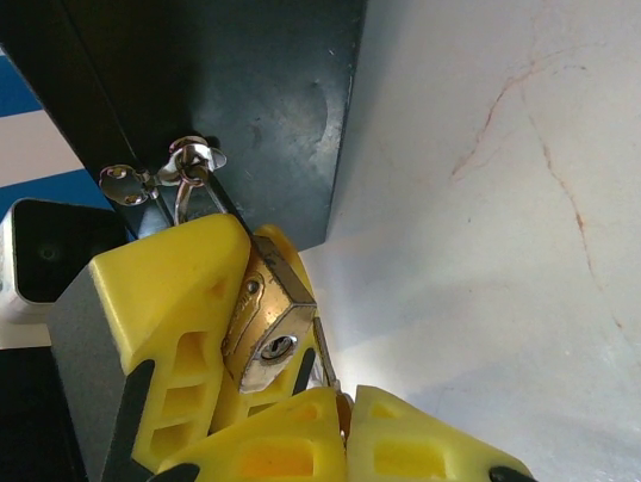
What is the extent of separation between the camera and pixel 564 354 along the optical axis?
0.369ft

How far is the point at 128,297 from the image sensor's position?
0.106 meters

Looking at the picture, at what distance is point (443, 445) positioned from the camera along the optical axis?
0.069 m

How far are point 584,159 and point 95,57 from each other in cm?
10.6

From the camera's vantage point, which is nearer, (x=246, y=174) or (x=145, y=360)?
(x=145, y=360)

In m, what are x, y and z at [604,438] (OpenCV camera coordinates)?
(0.068, 0.047, 0.107)

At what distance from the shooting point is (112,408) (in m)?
0.102

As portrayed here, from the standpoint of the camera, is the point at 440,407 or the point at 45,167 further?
the point at 45,167

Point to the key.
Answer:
(327,364)

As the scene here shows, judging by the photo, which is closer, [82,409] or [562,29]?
[562,29]

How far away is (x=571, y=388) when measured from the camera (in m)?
0.113

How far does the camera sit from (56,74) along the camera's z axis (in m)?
0.104

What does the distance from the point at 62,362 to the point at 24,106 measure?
2.568 ft

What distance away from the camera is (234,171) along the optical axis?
0.164m

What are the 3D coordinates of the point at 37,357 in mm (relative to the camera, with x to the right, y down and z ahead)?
(-86, 35, 145)

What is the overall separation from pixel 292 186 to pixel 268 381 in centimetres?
9.7

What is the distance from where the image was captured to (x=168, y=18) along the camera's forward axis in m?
0.104

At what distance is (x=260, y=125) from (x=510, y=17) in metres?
0.079
